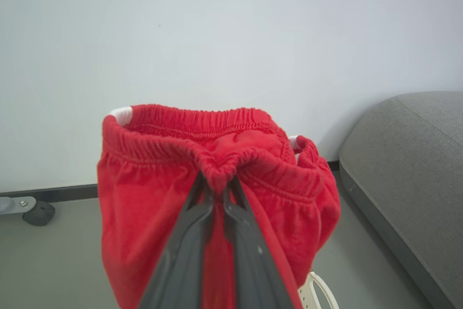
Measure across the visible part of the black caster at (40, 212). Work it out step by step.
Physical size ≈ 6.4 cm
Opposite edges: (29, 224), (49, 204)
Size in pixels = √((49 - 29)² + (224 - 204)²) = 28 px
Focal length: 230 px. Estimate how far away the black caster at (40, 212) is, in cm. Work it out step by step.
Distance from the camera = focal length × physical size / size in pixels = 230 × 6.4 / 28 = 52.6 cm
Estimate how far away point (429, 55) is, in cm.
53.6
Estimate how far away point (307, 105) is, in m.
0.566
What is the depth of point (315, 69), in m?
0.502
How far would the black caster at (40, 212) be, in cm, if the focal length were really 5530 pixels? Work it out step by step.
Distance from the camera = focal length × physical size / size in pixels = 5530 × 6.4 / 28 = 1264.0 cm
